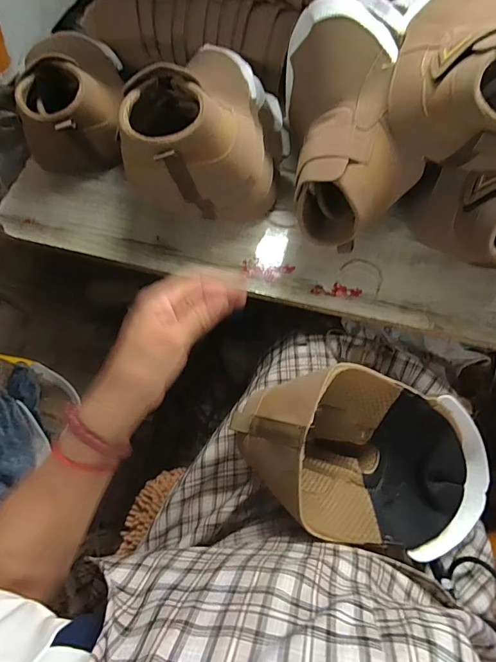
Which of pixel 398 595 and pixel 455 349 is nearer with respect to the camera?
pixel 398 595

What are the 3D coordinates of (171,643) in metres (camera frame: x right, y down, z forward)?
(-0.041, 0.165, 0.205)

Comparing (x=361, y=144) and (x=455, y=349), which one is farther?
(x=455, y=349)

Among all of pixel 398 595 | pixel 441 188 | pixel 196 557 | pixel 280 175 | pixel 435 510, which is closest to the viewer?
pixel 196 557

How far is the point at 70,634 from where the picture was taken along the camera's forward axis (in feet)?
0.718

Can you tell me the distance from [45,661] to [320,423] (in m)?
0.316

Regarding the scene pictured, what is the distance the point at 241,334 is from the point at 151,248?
0.543 metres

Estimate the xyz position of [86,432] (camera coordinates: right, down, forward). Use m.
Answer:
(-0.116, 0.073, 0.278)

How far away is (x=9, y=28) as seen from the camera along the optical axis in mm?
608

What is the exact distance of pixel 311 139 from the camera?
47.6cm

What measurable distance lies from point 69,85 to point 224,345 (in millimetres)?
677

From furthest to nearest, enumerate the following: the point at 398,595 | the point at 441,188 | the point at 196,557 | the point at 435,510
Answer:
the point at 441,188, the point at 435,510, the point at 398,595, the point at 196,557

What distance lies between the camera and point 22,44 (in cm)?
64.4

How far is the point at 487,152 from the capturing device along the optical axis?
380mm

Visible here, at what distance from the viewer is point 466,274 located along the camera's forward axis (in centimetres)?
54.3

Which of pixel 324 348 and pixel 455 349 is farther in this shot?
pixel 455 349

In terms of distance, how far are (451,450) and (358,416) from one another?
0.120 metres

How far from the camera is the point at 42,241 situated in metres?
0.553

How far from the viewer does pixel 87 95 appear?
47.8 cm

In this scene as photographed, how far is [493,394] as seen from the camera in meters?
0.937

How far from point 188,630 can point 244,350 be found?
864mm

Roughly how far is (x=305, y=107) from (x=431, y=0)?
179mm

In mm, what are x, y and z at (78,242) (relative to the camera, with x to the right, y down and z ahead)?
(-243, -126, 551)
